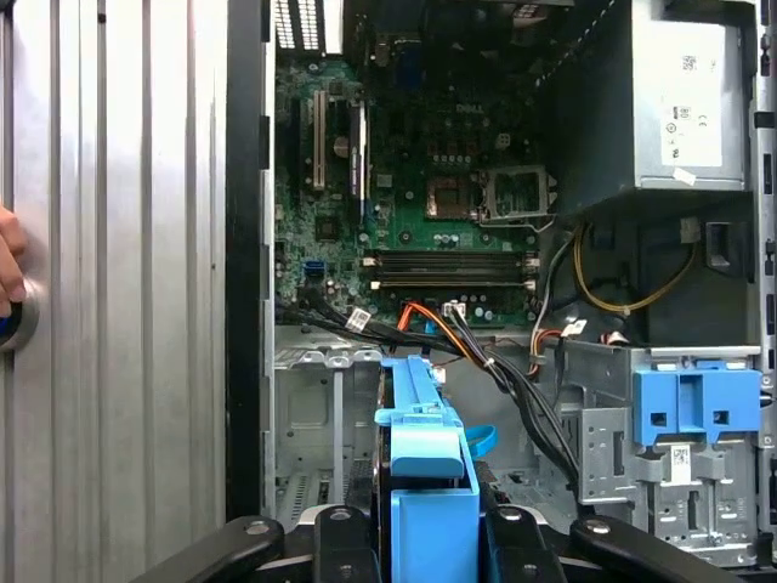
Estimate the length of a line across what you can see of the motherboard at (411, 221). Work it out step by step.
True size ≈ 19.6 cm
Endpoints: (407, 300), (418, 89)
Size in pixels = √((418 − 407)² + (300 − 89)²) = 211 px
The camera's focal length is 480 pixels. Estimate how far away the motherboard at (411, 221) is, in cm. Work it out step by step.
Depth = focal length × true size ÷ size in pixels = 480 × 19.6 ÷ 211 = 44.6 cm
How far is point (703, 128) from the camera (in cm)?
31.8
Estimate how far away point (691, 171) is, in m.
0.317
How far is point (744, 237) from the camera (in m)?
0.318
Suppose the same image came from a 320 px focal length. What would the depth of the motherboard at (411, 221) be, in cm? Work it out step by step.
Depth = focal length × true size ÷ size in pixels = 320 × 19.6 ÷ 211 = 29.7 cm
